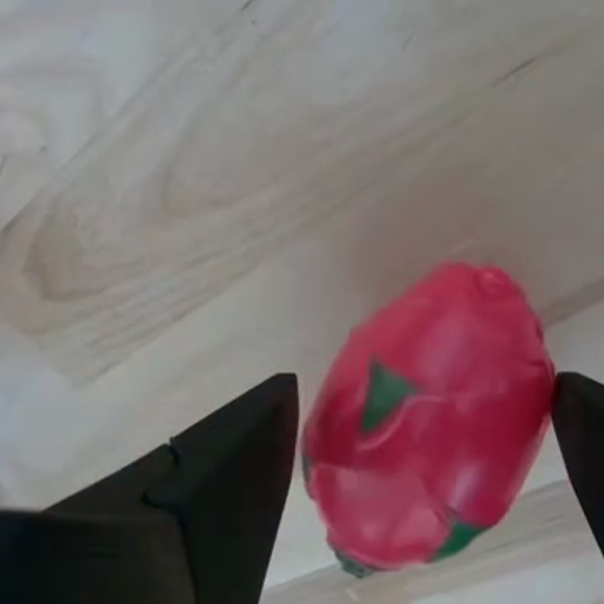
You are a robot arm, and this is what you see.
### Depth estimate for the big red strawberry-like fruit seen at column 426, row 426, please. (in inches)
3.8

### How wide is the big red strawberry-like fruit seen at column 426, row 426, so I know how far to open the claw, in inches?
2.1

